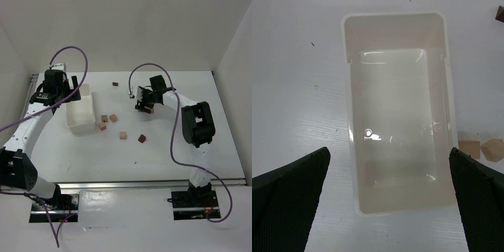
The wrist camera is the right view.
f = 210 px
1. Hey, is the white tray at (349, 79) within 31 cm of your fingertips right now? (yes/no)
yes
